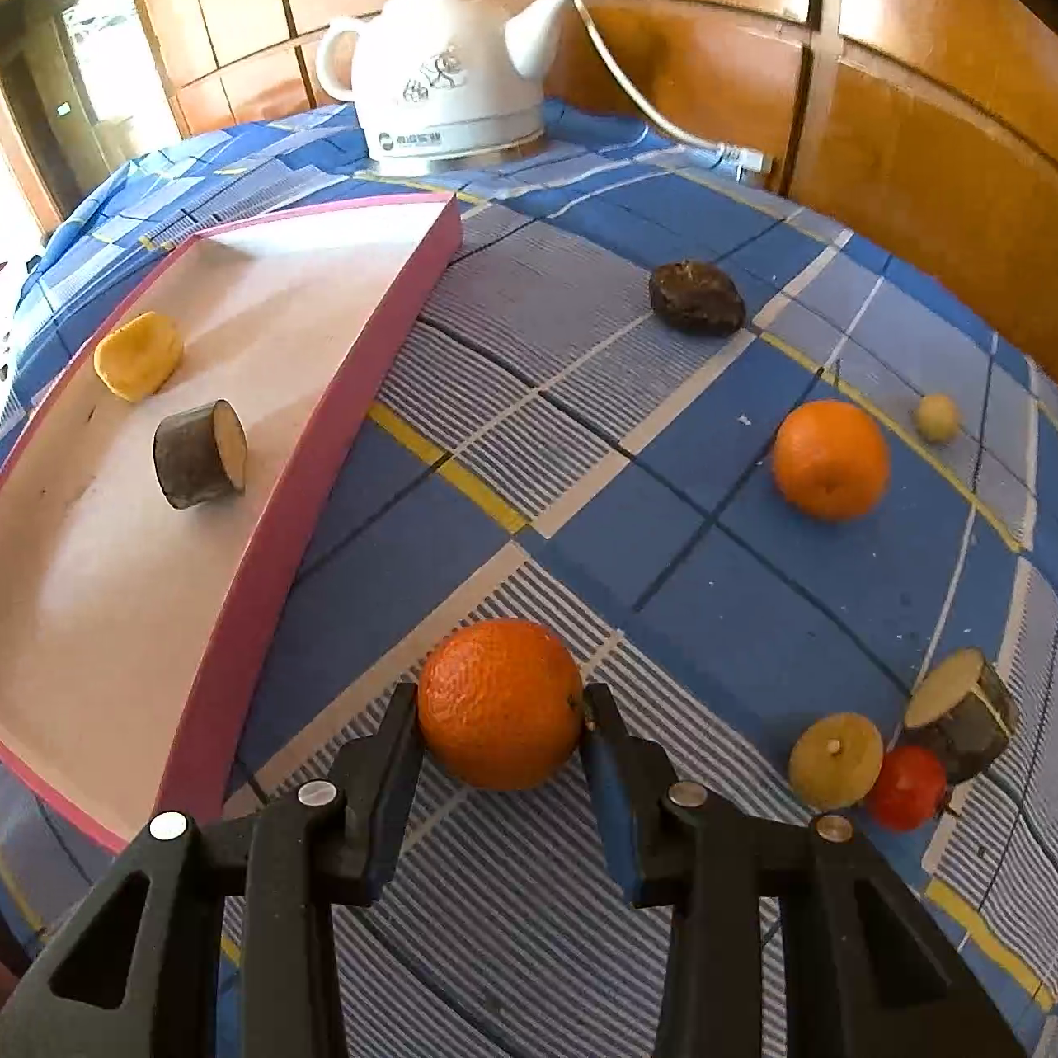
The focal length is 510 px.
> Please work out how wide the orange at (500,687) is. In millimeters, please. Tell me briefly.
Measured across, the orange at (500,687) comes to 34 millimetres.
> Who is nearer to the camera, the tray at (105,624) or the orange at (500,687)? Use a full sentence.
Looking at the tray at (105,624) and the orange at (500,687), the camera sits closer to the orange.
